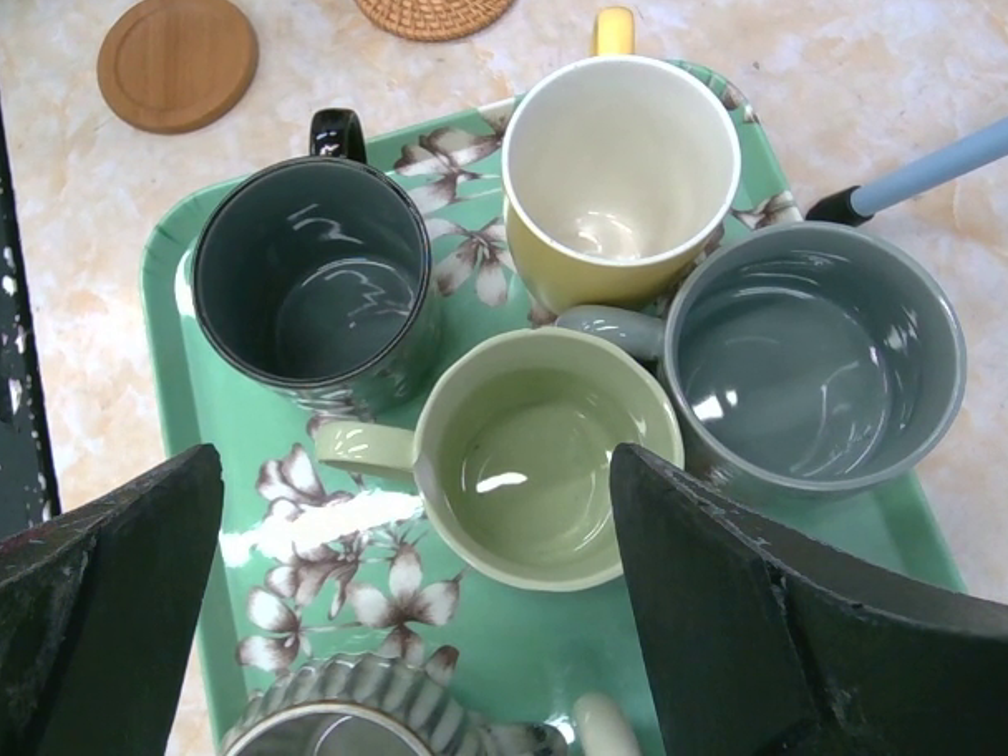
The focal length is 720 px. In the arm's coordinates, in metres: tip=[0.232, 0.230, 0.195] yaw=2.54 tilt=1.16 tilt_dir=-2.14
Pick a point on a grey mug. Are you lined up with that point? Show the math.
Grey mug: pixel (808, 348)
Where the gripper would land, going straight down: (439, 503)
Gap right in the image ≈ 0.152 m
Gap up in the image ≈ 0.069 m
Image right, in the arm's axes = (cos(yaw), sin(yaw)) = (cos(2.54), sin(2.54)) = (-0.824, 0.566)
Image up, in the arm's axes = (-sin(yaw), cos(yaw)) = (-0.566, -0.824)
Move = gap right · image right + gap up · image up = 0.152 · (-0.824, 0.566) + 0.069 · (-0.566, -0.824) = (-0.164, 0.029) m
Goal = tip + move = (0.232, 0.230) + (-0.164, 0.029) = (0.068, 0.259) m
Distance to move = √((-0.164)² + 0.029²) = 0.167 m
Lined up (within 0.02 m)? 0.167 ≥ 0.02, so no
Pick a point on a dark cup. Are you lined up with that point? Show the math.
Dark cup: pixel (309, 287)
Where the gripper would land, going straight down: (439, 503)
Gap right in the image ≈ -0.066 m
Gap up in the image ≈ 0.107 m
Image right, in the arm's axes = (cos(yaw), sin(yaw)) = (cos(2.54), sin(2.54)) = (-0.824, 0.566)
Image up, in the arm's axes = (-sin(yaw), cos(yaw)) = (-0.566, -0.824)
Move = gap right · image right + gap up · image up = -0.066 · (-0.824, 0.566) + 0.107 · (-0.566, -0.824) = (-0.006, -0.126) m
Goal = tip + move = (0.232, 0.230) + (-0.006, -0.126) = (0.226, 0.104) m
Distance to move = √((-0.006)² + (-0.126)²) = 0.126 m
Lined up (within 0.02 m)? 0.126 ≥ 0.02, so no
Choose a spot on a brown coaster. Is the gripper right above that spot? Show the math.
Brown coaster: pixel (178, 58)
Where the gripper would land, going straight down: (439, 503)
Gap right in the image ≈ -0.150 m
Gap up in the image ≈ 0.250 m
Image right, in the arm's axes = (cos(yaw), sin(yaw)) = (cos(2.54), sin(2.54)) = (-0.824, 0.566)
Image up, in the arm's axes = (-sin(yaw), cos(yaw)) = (-0.566, -0.824)
Move = gap right · image right + gap up · image up = -0.150 · (-0.824, 0.566) + 0.250 · (-0.566, -0.824) = (-0.018, -0.291) m
Goal = tip + move = (0.232, 0.230) + (-0.018, -0.291) = (0.214, -0.061) m
Distance to move = √((-0.018)² + (-0.291)²) = 0.292 m
Lined up (within 0.02 m)? 0.292 ≥ 0.02, so no
